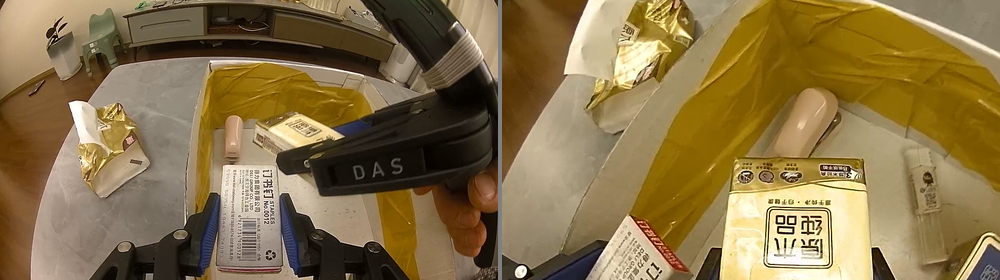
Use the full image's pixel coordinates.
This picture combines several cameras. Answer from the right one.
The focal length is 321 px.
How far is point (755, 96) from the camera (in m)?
0.204
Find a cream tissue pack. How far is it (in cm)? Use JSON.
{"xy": [796, 254], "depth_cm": 10.3}
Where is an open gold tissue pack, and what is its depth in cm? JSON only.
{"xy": [635, 47], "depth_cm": 24.9}
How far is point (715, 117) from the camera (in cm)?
18.3
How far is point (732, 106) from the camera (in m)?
0.191
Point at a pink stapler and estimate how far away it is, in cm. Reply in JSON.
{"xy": [805, 120], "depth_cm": 21.0}
